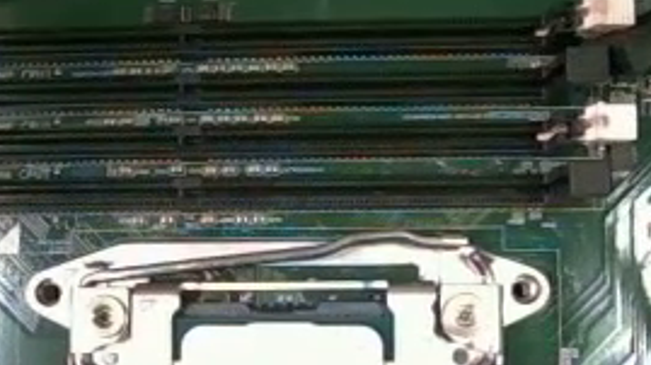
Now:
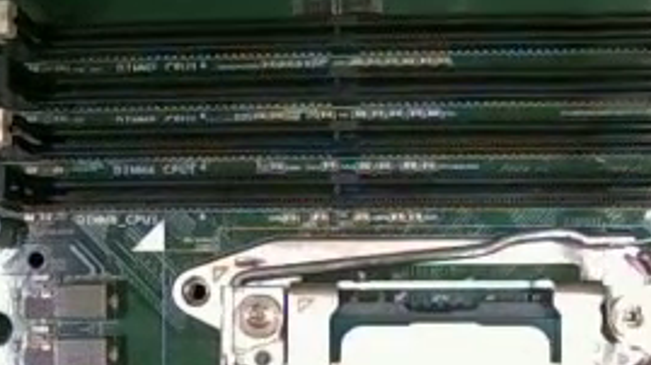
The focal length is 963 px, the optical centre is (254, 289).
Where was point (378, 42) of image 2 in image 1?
[223, 49]
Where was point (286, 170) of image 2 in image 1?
[135, 174]
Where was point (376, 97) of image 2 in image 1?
[222, 103]
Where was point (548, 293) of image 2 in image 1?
[384, 293]
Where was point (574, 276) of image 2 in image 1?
[412, 277]
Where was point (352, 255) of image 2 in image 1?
[195, 256]
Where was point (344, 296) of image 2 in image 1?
[189, 296]
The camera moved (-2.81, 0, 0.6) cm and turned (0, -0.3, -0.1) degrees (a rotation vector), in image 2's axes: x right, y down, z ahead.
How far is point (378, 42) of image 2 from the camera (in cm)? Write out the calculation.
Match in image 1: (223, 49)
Lens distortion: small
Corrected for the turn = (223, 49) rotated by (0, 0.3, 0.1) degrees = (228, 49)
Disparity in x = 228 - 378 = -150 px
Pixels from centre = 228 - 254 = -26 px
Depth = (focal length * move right - pixels from centre * move ahead) / disparity = (963 * (-2.81) - (-26) * 0.6) / (-150) = (-2706.03 - (-15.6)) / (-150) = -2690.43 / (-150) = 17.9 cm
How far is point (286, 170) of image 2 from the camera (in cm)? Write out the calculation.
Match in image 1: (135, 174)
Lens distortion: small
Corrected for the turn = (135, 174) rotated by (0, 0.3, 0.1) degrees = (140, 174)
Disparity in x = 140 - 286 = -146 px
Pixels from centre = 140 - 254 = -114 px
Depth = (focal length * move right - pixels from centre * move ahead) / disparity = (963 * (-2.81) - (-114) * 0.6) / (-146) = (-2706.03 - (-68.4)) / (-146) = -2637.63 / (-146) = 18.1 cm
